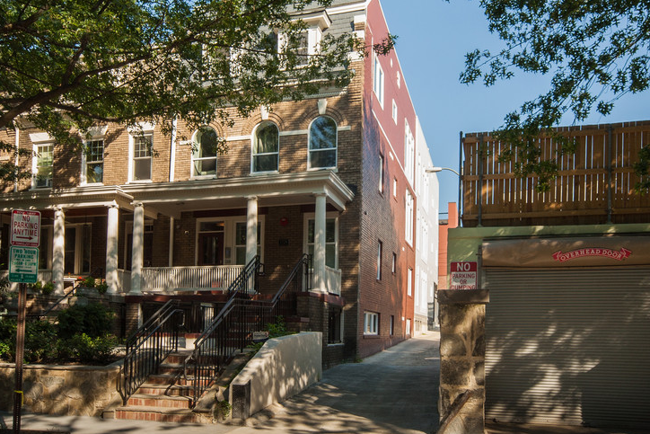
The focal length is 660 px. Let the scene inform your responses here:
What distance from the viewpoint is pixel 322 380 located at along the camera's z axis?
15.5m

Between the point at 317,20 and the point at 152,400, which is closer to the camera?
the point at 152,400

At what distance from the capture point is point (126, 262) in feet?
73.2

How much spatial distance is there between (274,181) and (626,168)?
9.49m

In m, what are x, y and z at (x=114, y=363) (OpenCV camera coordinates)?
(-3.85, 2.67, 12.24)

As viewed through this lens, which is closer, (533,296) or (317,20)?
(533,296)

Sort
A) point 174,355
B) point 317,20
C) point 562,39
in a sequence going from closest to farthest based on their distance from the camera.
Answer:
point 562,39 → point 174,355 → point 317,20

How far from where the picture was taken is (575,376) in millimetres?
11224

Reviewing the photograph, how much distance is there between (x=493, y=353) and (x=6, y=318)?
10.9m

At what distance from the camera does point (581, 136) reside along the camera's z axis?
1180cm

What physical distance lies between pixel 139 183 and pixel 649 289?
1470cm

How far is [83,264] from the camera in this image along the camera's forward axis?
22971 mm

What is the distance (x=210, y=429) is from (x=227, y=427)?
298mm

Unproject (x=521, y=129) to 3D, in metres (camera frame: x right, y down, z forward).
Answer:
(3.14, -1.39, 10.50)

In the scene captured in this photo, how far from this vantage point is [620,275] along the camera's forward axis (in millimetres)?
11230

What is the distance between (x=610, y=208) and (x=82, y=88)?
9914 millimetres

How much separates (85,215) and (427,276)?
85.4ft

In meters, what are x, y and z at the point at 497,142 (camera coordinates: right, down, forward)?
(3.20, -1.38, 12.18)

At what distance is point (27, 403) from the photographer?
1220cm

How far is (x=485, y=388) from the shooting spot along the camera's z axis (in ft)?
35.2

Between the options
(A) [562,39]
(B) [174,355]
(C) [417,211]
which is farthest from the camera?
(C) [417,211]

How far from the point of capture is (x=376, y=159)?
22.6 metres

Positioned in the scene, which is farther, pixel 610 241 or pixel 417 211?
pixel 417 211
